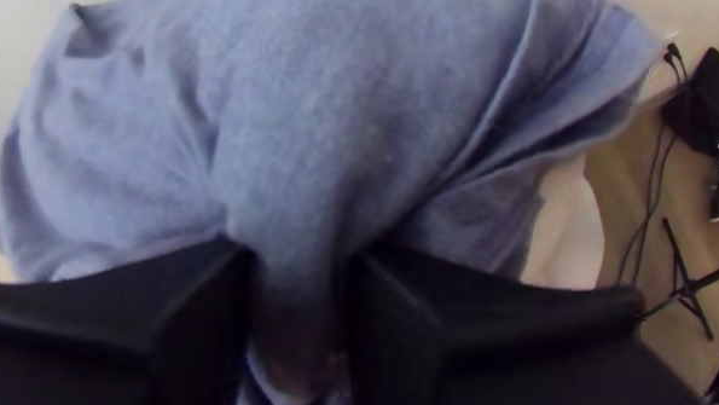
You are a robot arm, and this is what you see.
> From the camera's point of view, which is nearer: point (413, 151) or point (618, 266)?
point (413, 151)
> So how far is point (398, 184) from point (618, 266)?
48.3 inches
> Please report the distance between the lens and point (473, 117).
3.8 inches
